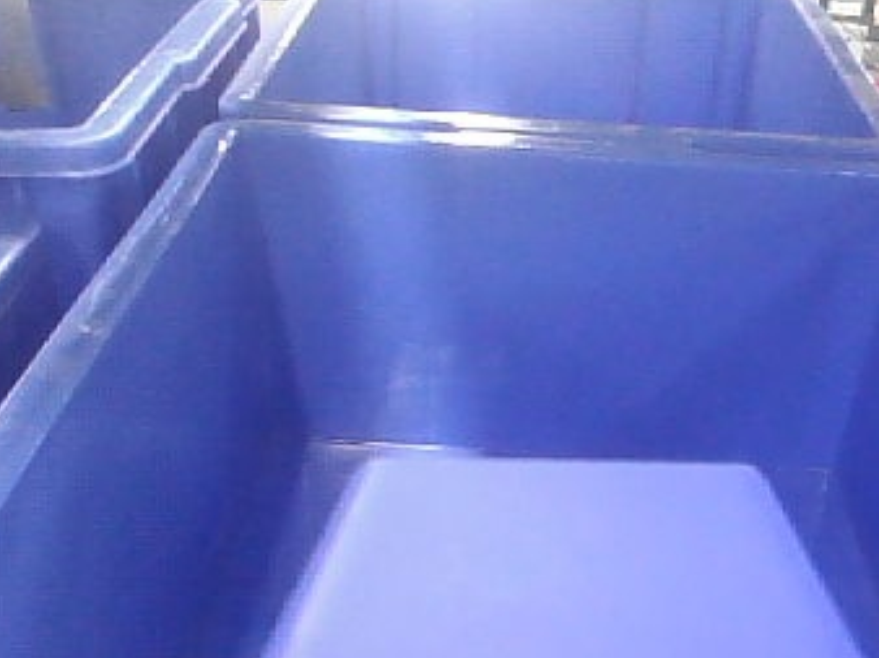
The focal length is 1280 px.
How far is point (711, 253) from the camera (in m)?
0.610
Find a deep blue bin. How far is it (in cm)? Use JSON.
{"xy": [526, 35], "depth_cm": 98.8}
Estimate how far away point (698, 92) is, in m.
1.002
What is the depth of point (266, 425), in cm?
62.4
